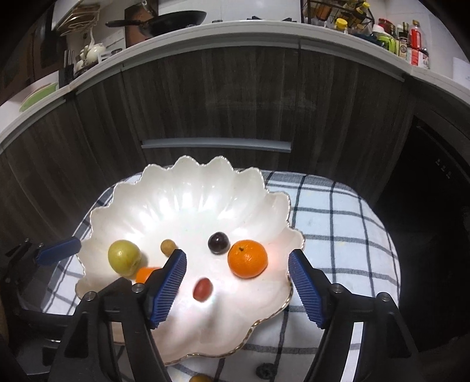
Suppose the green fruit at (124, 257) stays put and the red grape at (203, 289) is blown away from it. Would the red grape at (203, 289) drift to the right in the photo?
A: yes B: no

A

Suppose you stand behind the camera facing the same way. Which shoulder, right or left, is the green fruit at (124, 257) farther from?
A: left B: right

B

